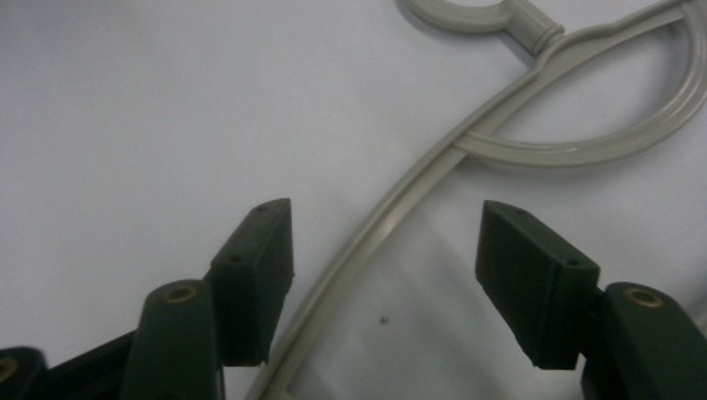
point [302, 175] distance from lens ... 5.4 in
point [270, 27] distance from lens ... 6.4 in
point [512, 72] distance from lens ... 5.8 in
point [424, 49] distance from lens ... 6.0 in
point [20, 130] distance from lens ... 5.9 in
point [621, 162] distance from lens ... 5.2 in
